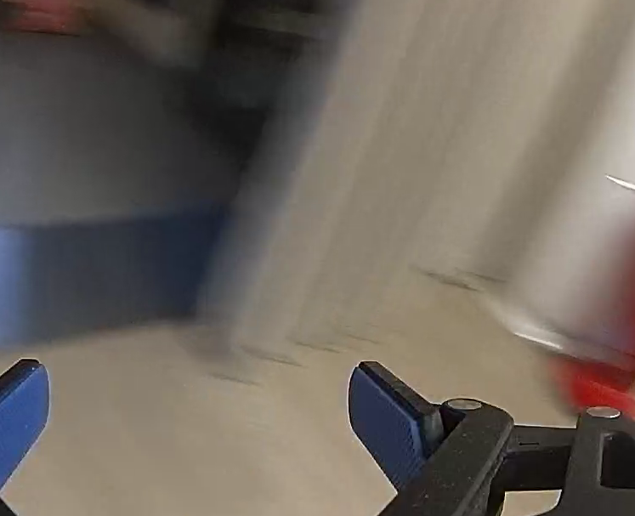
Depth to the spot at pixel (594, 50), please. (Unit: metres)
1.28m.
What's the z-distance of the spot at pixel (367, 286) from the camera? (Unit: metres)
1.10m.
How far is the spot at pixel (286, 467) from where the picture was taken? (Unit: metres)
0.87m.
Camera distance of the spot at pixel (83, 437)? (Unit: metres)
0.77m.
